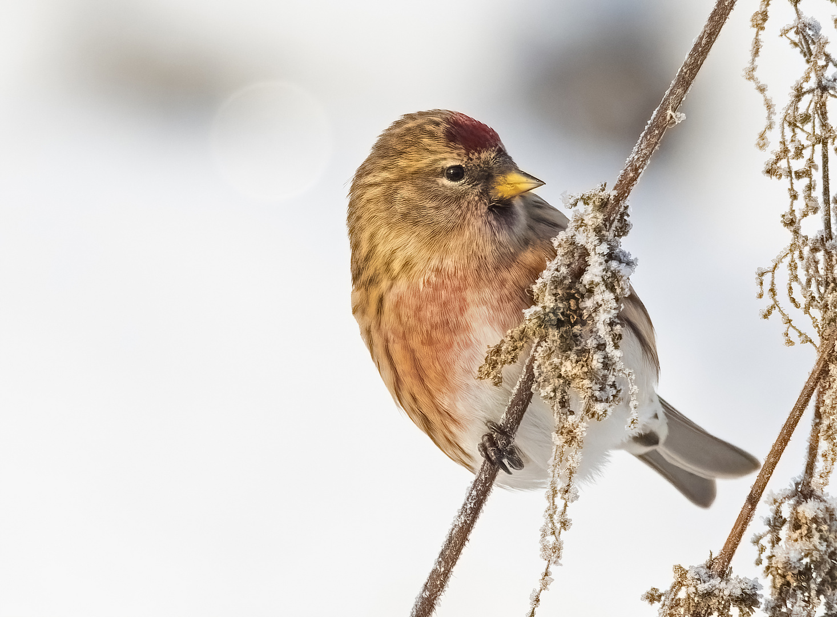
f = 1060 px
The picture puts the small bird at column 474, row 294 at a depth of 21 cm.
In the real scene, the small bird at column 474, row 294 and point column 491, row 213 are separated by 2 cm, point to point.
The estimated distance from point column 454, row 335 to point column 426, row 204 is 3 cm.
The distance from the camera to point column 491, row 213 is 22 cm.
